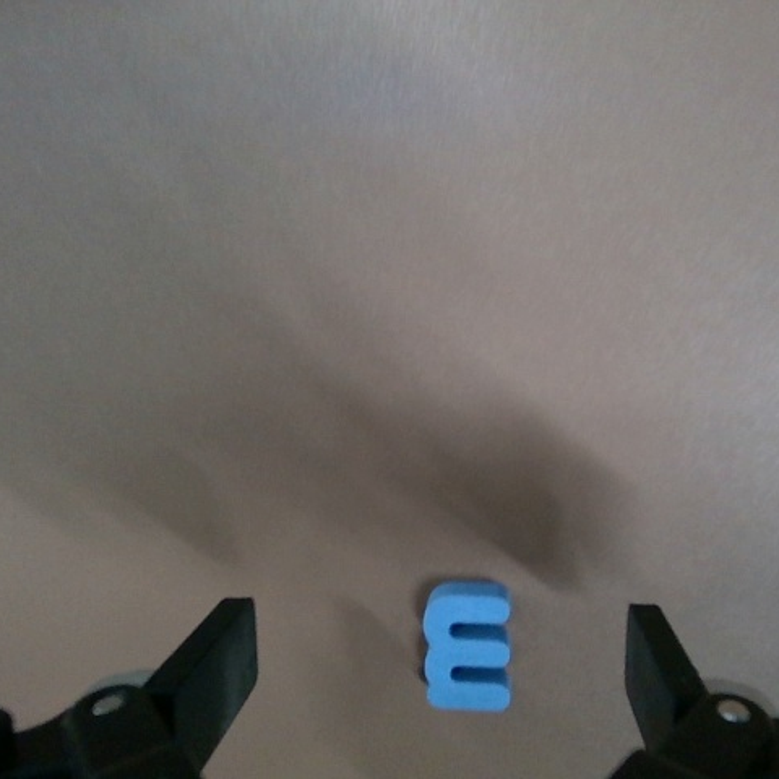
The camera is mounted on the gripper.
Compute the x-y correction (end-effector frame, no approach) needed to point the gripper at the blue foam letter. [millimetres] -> Adjust 7 millimetres to the right and 3 millimetres up.
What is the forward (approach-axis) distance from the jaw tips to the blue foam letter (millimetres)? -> 7 millimetres along the approach axis.
